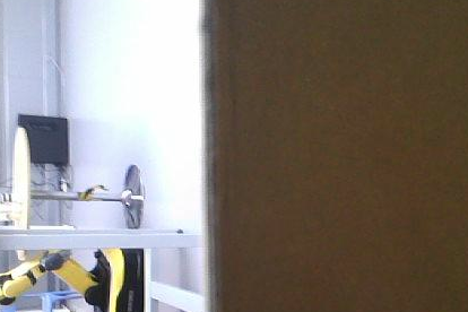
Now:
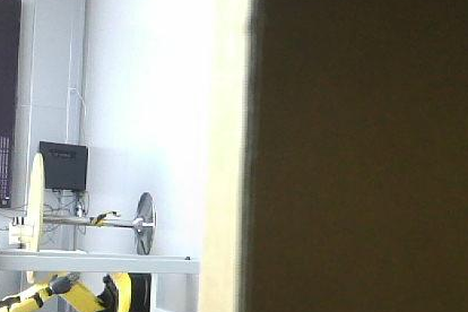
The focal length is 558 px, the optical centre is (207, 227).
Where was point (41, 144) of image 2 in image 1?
[20, 117]
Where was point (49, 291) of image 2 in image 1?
[41, 268]
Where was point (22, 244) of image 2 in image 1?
[10, 221]
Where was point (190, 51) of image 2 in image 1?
[172, 17]
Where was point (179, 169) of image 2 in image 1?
[166, 139]
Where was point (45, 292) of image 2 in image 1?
[38, 269]
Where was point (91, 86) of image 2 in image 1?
[68, 55]
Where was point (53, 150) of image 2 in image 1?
[33, 123]
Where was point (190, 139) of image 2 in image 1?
[176, 108]
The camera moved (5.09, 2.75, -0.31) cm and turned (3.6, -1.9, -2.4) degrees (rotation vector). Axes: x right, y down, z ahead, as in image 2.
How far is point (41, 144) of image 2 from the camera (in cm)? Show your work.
Match in image 1: (20, 117)
Lens distortion: small
Without the rotation = (20, 117) rotated by (-3.6, 1.9, 2.4) degrees = (46, 147)
Shift in x = 46 − 41 = 5 px, too small to triangulate
Depth by eye ≈ 509.5 cm
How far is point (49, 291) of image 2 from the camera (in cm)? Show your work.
Match in image 1: (41, 268)
Lens distortion: small
Without the rotation = (41, 268) rotated by (-3.6, 1.9, 2.4) degrees = (58, 296)
Shift in x = 58 − 49 = 9 px, too small to triangulate
Depth by eye ≈ 370.4 cm
